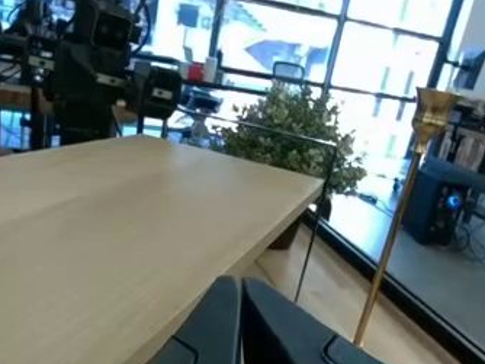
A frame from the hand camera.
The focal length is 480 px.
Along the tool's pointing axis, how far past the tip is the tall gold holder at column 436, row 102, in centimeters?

24.6 centimeters

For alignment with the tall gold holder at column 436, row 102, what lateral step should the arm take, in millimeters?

right 152 millimeters

